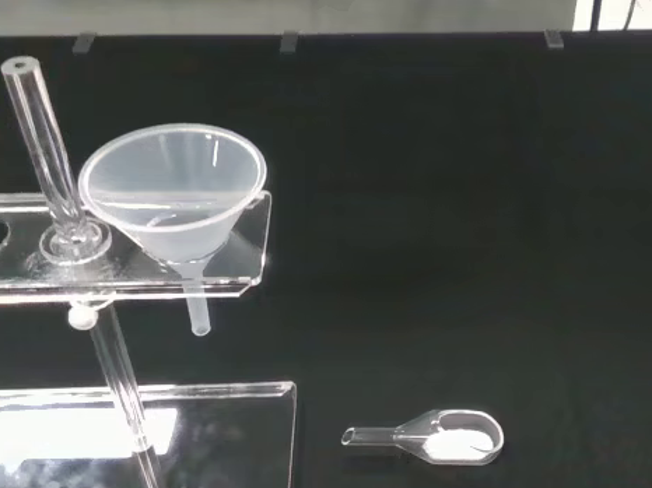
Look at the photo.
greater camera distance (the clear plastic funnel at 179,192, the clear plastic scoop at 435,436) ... clear plastic scoop
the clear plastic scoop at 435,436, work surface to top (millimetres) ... 18
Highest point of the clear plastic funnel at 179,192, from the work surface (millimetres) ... 220
